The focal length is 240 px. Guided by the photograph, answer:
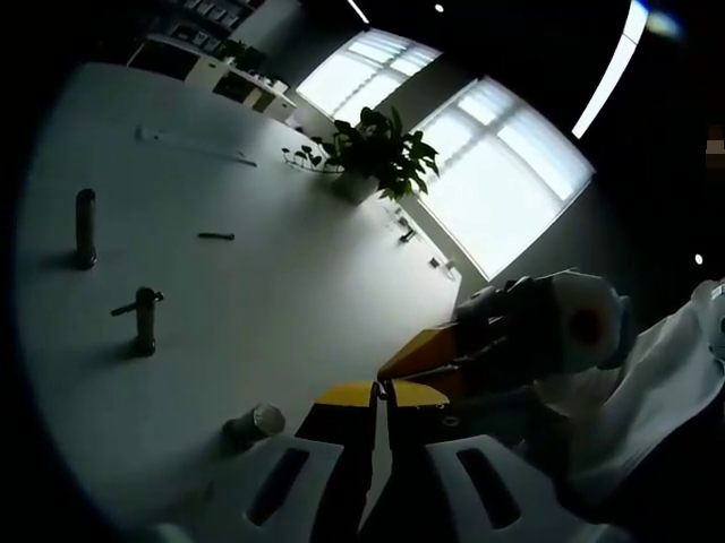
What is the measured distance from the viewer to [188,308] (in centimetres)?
16.1

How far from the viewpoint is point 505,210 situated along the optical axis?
2.117 meters

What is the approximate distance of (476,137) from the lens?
213.2cm

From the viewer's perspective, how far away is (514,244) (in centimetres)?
211.6

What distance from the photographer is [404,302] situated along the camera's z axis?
551mm

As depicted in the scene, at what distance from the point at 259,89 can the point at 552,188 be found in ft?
12.602

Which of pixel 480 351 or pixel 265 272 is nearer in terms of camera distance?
pixel 480 351

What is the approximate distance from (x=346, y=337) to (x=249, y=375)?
15.4 cm

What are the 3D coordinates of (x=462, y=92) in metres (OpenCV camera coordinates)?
(0.997, -2.160, 2.072)

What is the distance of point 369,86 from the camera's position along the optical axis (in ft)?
8.465

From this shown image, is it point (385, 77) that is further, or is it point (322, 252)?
point (385, 77)

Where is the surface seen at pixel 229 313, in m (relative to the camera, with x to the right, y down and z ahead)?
(-0.142, 0.036, 0.196)

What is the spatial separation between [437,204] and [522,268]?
1.098 metres

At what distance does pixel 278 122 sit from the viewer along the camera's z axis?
0.921m

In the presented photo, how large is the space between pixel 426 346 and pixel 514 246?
242.8 centimetres

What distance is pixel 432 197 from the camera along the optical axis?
240.1 cm

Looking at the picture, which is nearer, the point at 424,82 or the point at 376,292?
the point at 376,292
